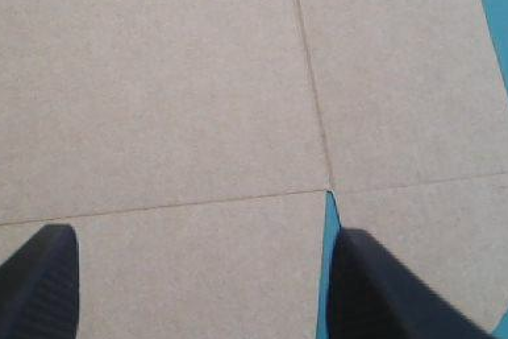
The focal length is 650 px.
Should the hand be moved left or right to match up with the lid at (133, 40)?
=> left
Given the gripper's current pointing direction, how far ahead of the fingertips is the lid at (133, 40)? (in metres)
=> 0.250
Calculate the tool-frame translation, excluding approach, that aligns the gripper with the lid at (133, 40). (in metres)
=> left 0.037; down 0.024
